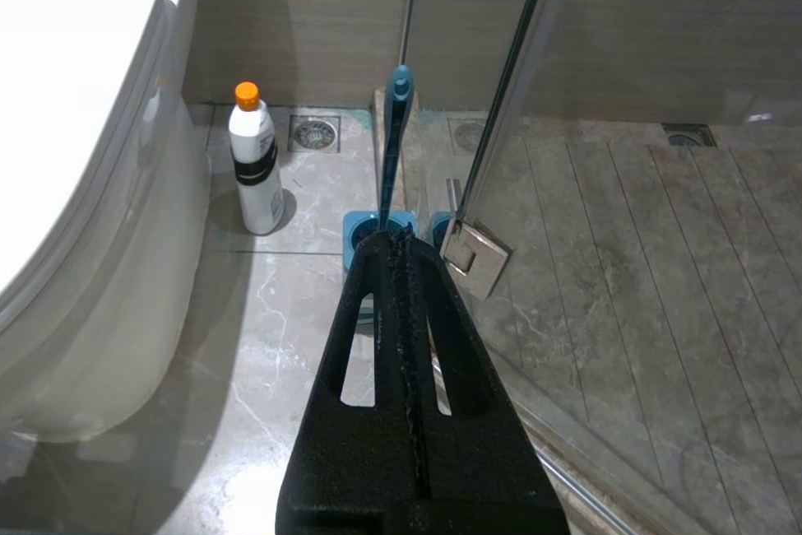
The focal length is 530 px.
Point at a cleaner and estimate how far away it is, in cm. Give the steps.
Pixel: (253, 160)
Edges: (233, 161), (277, 155)
Span in pixels = √((277 − 233)² + (161 − 155)²) = 44 px
Physical span ≈ 6.0 cm
Depth = focal length × physical span ÷ span in pixels = 530 × 6.0 ÷ 44 = 72.3 cm
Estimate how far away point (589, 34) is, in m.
0.311
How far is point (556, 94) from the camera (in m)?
0.347
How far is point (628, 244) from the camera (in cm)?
38.0
